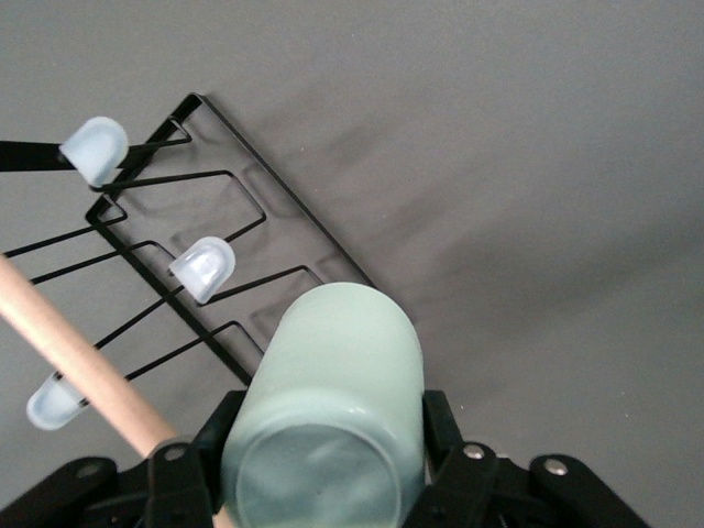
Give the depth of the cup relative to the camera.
Depth: 0.124m.
